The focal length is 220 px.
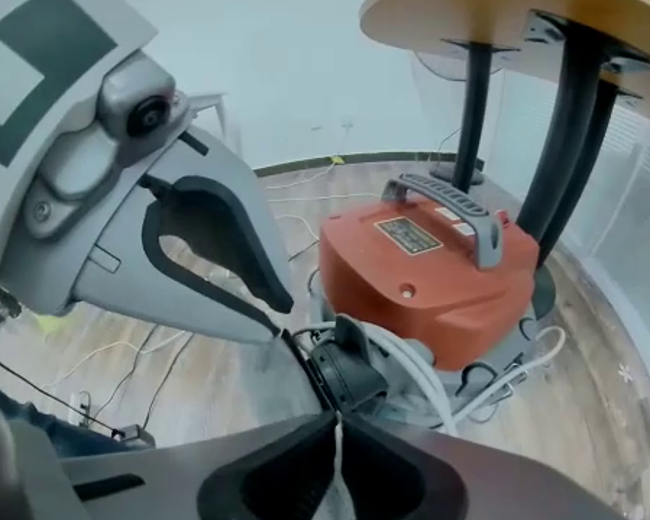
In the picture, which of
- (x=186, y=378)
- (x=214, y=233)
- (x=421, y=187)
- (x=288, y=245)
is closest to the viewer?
(x=214, y=233)

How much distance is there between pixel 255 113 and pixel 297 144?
40.6 centimetres

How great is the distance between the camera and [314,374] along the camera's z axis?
0.511 feet

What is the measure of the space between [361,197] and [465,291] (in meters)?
1.243

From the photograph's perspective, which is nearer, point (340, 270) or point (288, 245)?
point (340, 270)

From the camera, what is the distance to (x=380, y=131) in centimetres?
167.4

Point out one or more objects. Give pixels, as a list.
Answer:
- dust bag [332,506]
- white cord [543,359]
- round wooden table [568,21]

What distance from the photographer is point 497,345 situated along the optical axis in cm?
17.6

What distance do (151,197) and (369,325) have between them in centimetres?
15.5

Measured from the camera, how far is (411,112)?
155.0cm

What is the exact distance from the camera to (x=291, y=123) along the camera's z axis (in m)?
1.648

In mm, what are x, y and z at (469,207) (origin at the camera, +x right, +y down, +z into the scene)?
(120, -48, 165)

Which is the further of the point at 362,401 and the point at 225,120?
the point at 225,120

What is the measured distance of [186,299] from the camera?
0.286 ft

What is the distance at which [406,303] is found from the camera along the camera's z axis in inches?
5.53

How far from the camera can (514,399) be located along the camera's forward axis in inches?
14.27

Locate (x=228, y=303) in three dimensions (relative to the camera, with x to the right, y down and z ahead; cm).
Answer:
(-4.8, 2.0, 10.3)

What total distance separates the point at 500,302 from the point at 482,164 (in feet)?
6.579
